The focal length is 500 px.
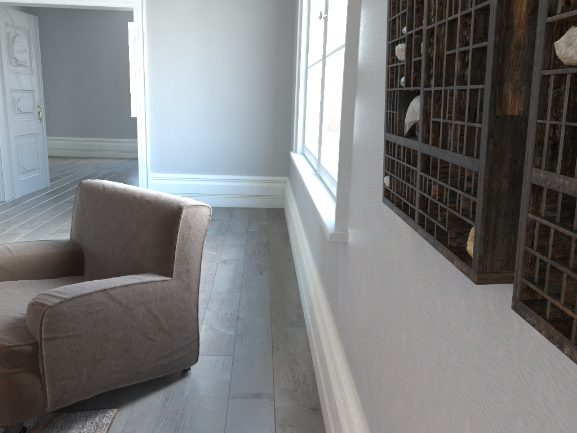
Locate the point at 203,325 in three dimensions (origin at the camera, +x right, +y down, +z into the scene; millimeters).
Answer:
(-463, 613, 2728)

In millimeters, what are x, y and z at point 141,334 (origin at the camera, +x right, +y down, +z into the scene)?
(-571, 470, 1944)

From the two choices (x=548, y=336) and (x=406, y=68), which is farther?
(x=406, y=68)

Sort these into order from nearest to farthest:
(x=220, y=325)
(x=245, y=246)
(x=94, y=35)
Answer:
(x=220, y=325) → (x=245, y=246) → (x=94, y=35)

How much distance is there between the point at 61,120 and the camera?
9254 millimetres

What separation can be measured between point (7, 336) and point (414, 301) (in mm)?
1346

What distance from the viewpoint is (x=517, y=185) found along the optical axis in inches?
21.8

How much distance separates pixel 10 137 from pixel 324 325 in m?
4.92

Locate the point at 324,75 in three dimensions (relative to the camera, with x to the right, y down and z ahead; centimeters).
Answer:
(20, -78, 285)

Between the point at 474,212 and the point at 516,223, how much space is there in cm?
5

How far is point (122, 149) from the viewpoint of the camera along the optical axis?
9.38 metres

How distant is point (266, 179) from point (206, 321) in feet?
9.85

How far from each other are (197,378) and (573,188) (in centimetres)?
208

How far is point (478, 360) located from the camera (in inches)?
27.5

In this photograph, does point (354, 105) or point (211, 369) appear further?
point (211, 369)

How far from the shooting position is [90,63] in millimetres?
9055

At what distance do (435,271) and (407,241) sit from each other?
0.58ft

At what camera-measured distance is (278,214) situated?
536cm

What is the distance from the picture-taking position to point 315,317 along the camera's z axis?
230cm

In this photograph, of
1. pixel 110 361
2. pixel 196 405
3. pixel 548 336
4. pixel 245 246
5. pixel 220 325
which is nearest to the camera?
pixel 548 336

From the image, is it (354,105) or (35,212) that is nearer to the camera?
(354,105)

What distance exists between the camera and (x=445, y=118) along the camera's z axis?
0.67 metres

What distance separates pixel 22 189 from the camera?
583cm
